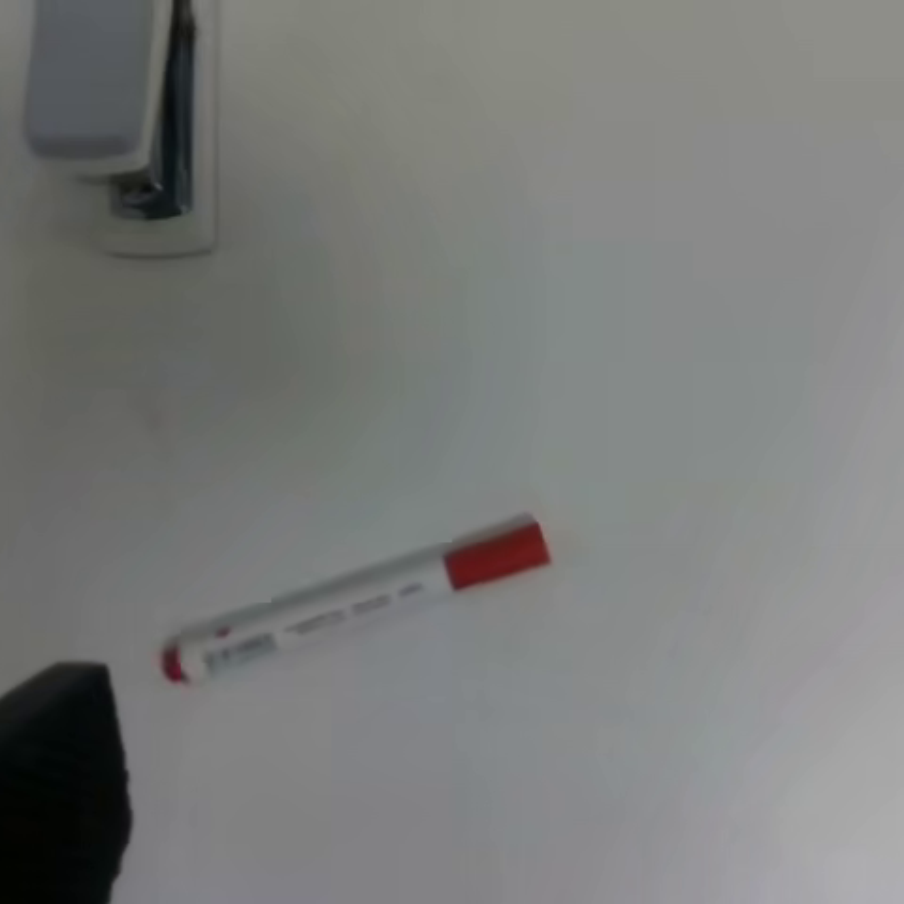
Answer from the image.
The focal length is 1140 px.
[request] Approach-axis distance from fingertips to the stapler, please. (in meters)
[reply] 0.30 meters.
[request] Gripper needs to go left or right to reach the stapler?
[reply] Left.
[request] you need to point at the stapler - up or down in your camera picture?
[reply] Up.
